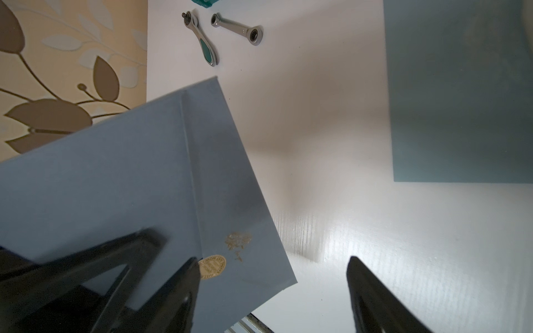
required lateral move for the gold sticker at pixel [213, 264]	left
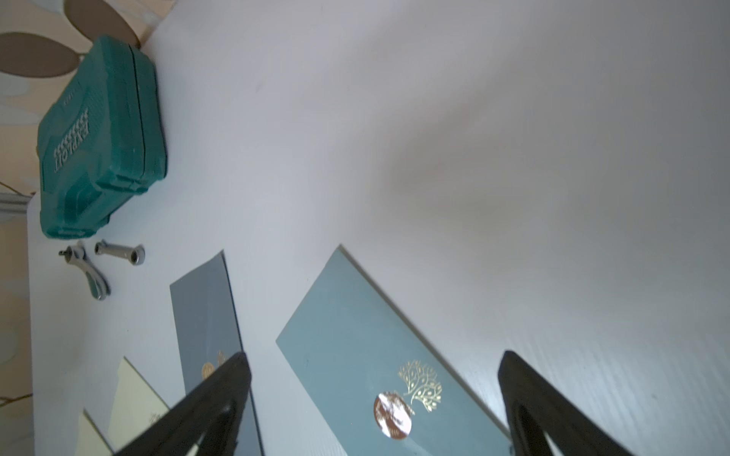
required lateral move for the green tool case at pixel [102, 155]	left
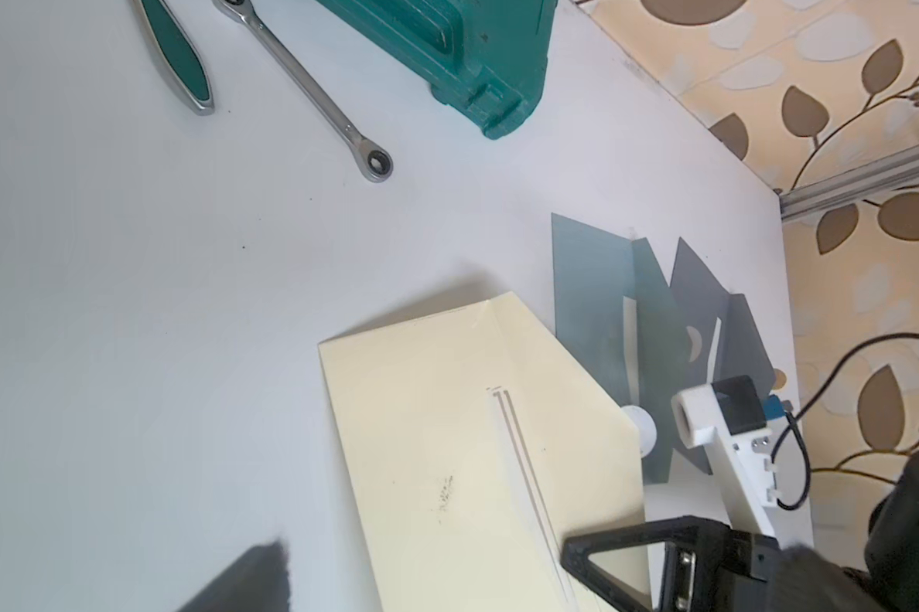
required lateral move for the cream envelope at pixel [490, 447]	left
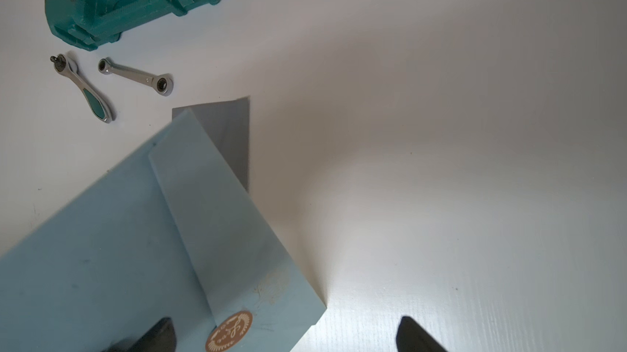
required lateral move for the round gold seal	left
